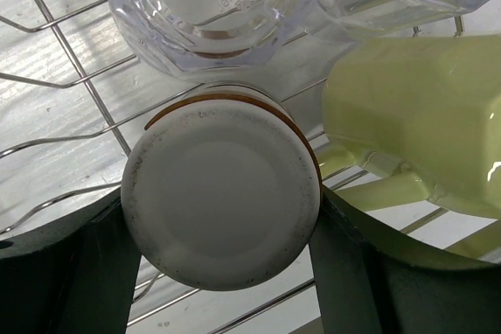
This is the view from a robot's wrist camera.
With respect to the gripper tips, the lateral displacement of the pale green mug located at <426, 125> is 0.074 metres to the right.
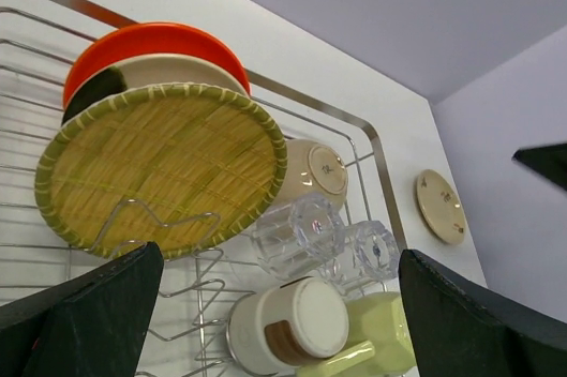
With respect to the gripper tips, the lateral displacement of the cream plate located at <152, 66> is 0.097 metres to the left.
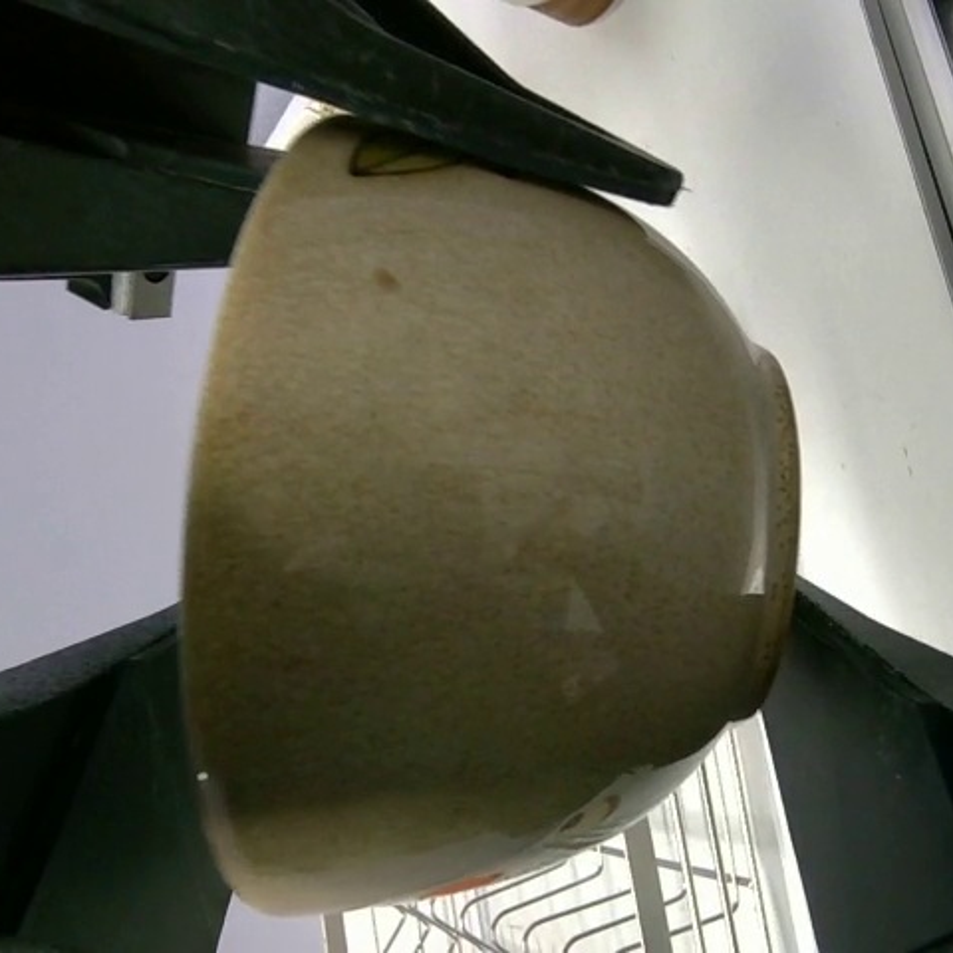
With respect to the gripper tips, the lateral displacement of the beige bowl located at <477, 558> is 0.001 metres to the left.
